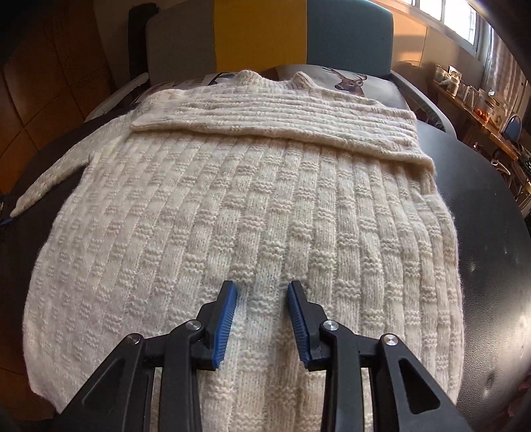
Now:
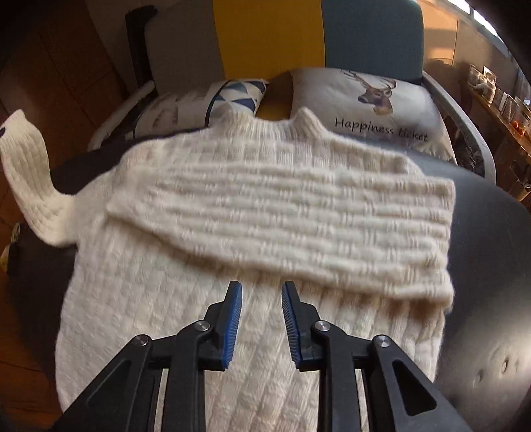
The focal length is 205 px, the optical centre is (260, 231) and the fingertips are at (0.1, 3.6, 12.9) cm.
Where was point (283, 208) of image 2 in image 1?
[297, 111]
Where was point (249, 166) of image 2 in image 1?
[266, 94]
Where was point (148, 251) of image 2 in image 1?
[179, 140]
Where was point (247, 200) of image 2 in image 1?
[269, 107]
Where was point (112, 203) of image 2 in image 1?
[138, 121]
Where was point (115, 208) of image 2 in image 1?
[142, 122]
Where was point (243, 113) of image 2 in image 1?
[254, 73]
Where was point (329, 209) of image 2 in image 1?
[328, 114]
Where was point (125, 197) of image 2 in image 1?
[153, 116]
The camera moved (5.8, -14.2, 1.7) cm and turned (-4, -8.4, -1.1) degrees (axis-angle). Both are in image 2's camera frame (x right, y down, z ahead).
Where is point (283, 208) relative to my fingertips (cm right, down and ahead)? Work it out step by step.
In image 1: (297, 111)
Lens distortion: too large to triangulate
Depth ≈ 18.2 cm
Right of the camera = (x - centre x) × depth / focal length = (283 - 260) × 18.2 / 205 = 2.0 cm
Down from the camera = (y - centre y) × depth / focal length = (208 - 231) × 18.2 / 205 = -2.0 cm
Offset = (right, down, depth) - fingertips = (2.0, -2.0, 18.2) - (0.1, 3.6, 12.9) = (1.9, -5.6, 5.3) cm
Would closing now pinch that exact spot? no
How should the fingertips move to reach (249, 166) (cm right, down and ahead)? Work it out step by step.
In image 1: (266, 94)
Lens distortion: too large to triangulate
Depth ≈ 21.0 cm
Right of the camera ≈ -1.2 cm
Down from the camera ≈ -6.9 cm
Offset = (right, down, depth) - fingertips = (-1.2, -6.9, 21.0) - (0.1, 3.6, 12.9) = (-1.3, -10.5, 8.1) cm
Would closing now pinch that exact spot? no
